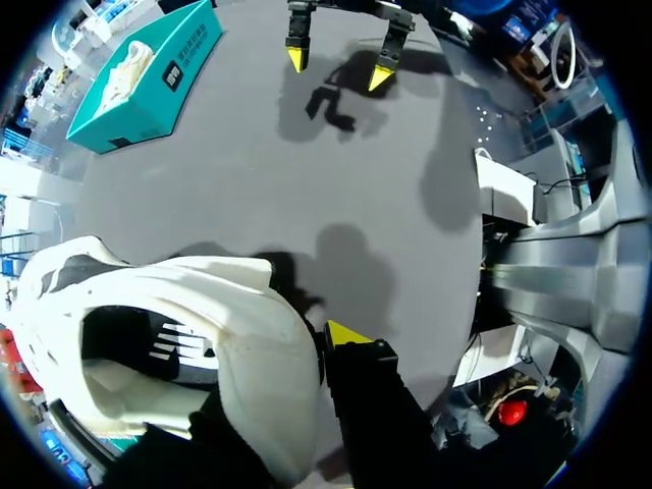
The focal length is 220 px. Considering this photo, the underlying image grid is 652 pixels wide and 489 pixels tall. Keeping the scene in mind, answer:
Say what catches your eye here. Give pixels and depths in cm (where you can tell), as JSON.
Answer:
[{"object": "bench", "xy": [305, 183], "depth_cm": 31.9}, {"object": "white shoe", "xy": [235, 335]}]

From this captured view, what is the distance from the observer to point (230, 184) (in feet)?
1.039

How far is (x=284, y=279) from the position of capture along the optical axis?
0.314 metres

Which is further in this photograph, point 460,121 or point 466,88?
point 466,88

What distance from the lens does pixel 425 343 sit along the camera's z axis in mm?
313

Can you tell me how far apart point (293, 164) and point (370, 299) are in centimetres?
23.8

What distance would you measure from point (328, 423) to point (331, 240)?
0.347 metres

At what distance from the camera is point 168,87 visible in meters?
0.250

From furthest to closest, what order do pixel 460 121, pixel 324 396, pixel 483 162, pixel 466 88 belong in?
pixel 466 88 → pixel 483 162 → pixel 460 121 → pixel 324 396

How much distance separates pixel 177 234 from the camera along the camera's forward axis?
31.2cm

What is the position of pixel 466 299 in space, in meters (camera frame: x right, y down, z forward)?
(0.272, 0.104, 0.317)

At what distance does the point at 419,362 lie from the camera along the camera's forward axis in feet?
1.021

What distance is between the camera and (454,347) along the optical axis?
313mm

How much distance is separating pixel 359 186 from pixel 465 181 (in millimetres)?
215

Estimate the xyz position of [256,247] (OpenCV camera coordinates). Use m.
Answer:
(-0.091, 0.007, 0.314)

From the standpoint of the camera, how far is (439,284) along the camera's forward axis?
0.317 metres

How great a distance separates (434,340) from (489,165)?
65.5 cm

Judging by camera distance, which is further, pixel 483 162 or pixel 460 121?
pixel 483 162
